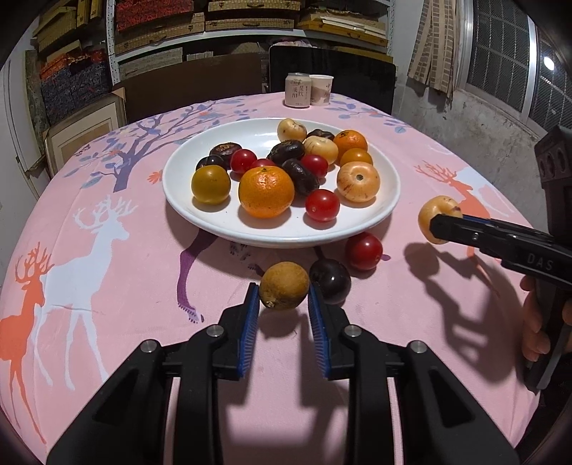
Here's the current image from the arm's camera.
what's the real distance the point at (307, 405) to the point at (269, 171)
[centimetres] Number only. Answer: 17.0
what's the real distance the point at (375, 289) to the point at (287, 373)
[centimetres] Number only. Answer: 9.1
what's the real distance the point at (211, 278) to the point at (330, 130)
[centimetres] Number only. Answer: 26.7
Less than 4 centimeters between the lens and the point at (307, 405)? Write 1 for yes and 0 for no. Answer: 0
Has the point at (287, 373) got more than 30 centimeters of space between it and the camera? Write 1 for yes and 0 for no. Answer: 0
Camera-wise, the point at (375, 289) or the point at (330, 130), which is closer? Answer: point at (375, 289)
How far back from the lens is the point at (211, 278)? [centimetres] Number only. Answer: 16.1
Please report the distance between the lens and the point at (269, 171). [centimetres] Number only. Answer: 17.3
